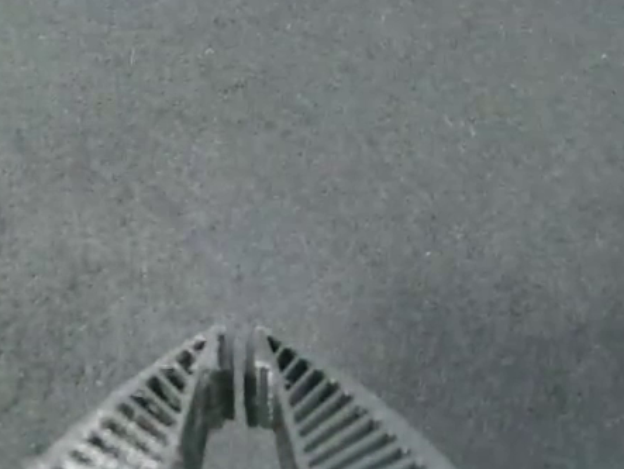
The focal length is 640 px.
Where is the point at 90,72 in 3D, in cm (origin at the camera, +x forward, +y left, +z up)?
(22.7, 7.8, 5.7)

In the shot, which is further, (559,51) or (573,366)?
(559,51)

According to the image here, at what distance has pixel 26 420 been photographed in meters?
0.182

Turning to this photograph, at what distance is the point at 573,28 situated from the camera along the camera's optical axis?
20.2 cm

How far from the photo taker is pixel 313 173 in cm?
19.8

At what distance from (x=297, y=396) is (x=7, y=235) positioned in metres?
0.143

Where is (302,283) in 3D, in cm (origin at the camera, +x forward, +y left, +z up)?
(18.4, 0.3, -1.4)

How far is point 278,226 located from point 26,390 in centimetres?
8.9

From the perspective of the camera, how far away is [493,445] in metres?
0.160

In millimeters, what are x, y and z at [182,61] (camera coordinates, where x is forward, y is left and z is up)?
(223, 45, 60)

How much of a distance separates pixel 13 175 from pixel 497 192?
0.158 m

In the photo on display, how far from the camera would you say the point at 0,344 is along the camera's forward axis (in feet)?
0.632

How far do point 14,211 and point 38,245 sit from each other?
0.017m

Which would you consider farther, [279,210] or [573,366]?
[279,210]

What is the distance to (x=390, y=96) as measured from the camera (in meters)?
0.204

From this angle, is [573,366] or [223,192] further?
[223,192]

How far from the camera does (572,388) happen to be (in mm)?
162

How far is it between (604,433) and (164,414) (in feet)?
0.370

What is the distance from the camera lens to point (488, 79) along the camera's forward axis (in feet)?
0.656

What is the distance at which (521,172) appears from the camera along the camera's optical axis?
0.187 m

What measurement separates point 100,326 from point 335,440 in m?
0.116
